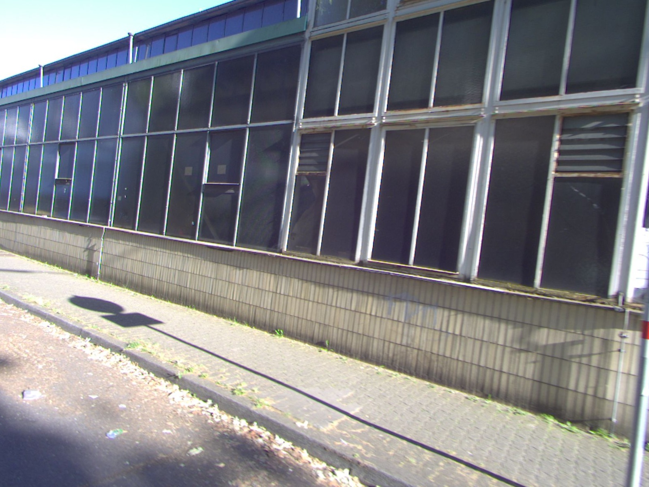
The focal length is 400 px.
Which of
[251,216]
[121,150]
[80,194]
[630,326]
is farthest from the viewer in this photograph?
[80,194]

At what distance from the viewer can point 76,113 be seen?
10105mm

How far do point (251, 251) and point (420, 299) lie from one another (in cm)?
275

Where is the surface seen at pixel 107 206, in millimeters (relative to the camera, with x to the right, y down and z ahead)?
(-4825, -780, 8947)

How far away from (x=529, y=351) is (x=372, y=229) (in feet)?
7.32

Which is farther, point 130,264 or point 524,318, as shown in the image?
point 130,264

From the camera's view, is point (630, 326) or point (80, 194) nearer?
point (630, 326)

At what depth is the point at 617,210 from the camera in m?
3.72

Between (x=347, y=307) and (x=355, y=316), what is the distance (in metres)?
0.17

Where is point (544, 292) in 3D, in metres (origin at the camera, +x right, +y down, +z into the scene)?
(2.22, 0.48, 4.02)

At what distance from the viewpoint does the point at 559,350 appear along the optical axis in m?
3.81

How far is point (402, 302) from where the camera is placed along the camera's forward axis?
4743mm

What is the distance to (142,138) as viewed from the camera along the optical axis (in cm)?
836

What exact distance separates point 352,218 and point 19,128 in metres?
11.1

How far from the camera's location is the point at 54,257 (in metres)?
10.00

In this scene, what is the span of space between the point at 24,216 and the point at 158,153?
6.15m

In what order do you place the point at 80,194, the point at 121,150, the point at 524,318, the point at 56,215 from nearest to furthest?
the point at 524,318 → the point at 121,150 → the point at 80,194 → the point at 56,215

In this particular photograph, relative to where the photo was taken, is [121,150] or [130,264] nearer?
[130,264]

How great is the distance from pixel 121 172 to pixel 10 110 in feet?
23.3

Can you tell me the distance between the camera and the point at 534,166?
4.12m

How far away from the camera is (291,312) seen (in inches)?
222

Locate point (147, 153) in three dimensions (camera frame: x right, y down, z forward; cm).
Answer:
(-362, -177, 824)

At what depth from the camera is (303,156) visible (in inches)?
231
